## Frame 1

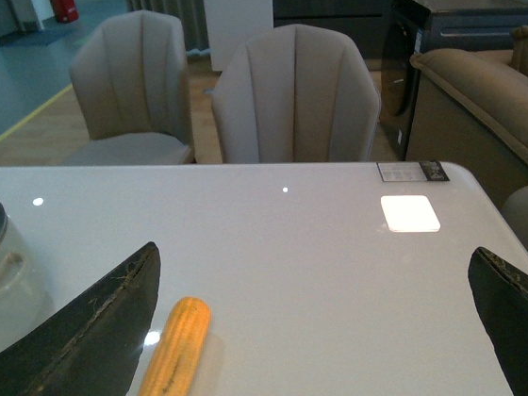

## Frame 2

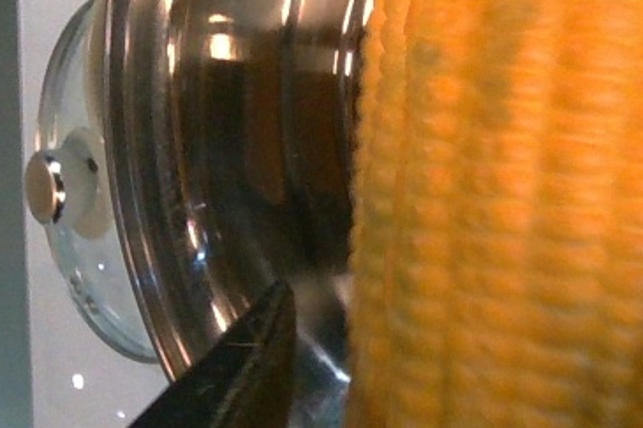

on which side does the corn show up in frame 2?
Right.
